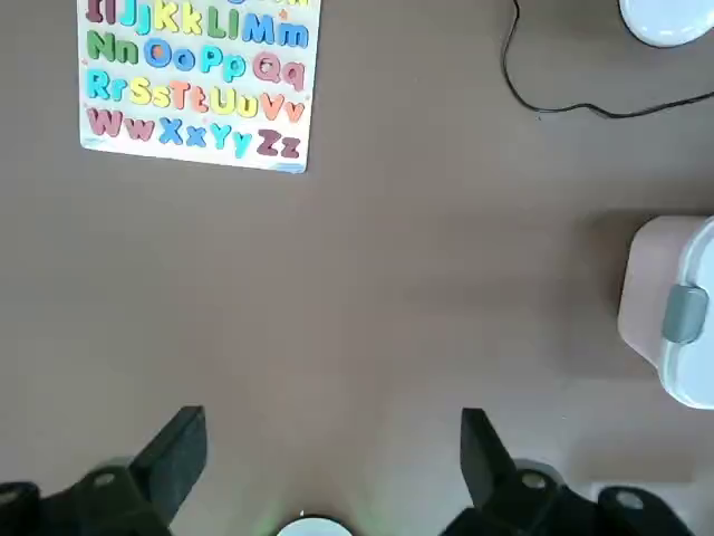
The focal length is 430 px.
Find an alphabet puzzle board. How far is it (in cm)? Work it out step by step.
Location: (202, 80)
Opposite edges: (79, 86), (312, 86)
Size in pixels = 312 - 79 = 233 px
Physical size ≈ 30.1 cm
Distance from the camera = focal length · physical size / size in pixels = 430 · 30.1 / 233 = 55.5 cm
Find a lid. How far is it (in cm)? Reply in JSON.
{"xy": [687, 326], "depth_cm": 47.4}
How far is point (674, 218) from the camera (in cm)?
55.8
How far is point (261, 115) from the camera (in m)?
0.562
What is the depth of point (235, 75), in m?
0.551
